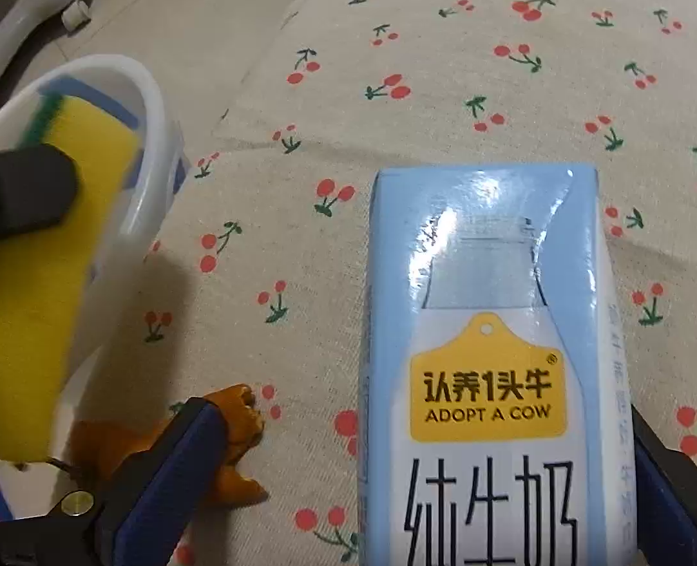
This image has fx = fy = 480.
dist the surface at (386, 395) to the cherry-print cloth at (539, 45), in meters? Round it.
0.14 m
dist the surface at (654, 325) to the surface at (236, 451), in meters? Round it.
0.11 m
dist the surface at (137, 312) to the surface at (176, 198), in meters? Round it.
0.04 m
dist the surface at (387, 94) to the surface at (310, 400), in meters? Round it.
0.10 m
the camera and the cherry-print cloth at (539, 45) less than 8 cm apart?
no
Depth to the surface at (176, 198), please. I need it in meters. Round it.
0.17 m
